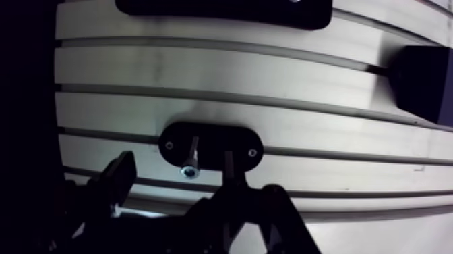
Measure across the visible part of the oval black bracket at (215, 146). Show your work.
Actual size ≈ 10.4 cm
Edge pixels: (158, 142), (263, 151)
Apparent size = √((263 − 158)² + (151 − 142)²) = 105 px
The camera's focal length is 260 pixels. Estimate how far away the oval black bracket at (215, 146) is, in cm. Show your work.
Distance = focal length × actual size / apparent size = 260 × 10.4 / 105 = 25.8 cm
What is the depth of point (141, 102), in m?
0.250
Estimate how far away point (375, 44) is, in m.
0.229
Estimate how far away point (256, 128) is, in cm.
25.7
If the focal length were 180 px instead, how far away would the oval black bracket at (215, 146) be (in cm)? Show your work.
Distance = focal length × actual size / apparent size = 180 × 10.4 / 105 = 17.8 cm
